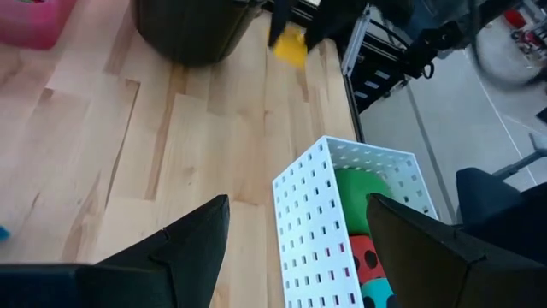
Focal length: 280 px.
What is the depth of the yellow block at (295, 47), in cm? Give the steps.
Real size ≈ 3.5 cm
Endpoints: (278, 38), (307, 53)
Size in pixels = √((307 − 278)² + (53 − 38)²) = 33 px
Depth = focal length × real size ÷ size in pixels = 280 × 3.5 ÷ 33 = 29.7 cm
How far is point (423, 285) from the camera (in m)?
0.073
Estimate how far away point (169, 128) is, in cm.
34.3
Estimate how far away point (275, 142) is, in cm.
41.4
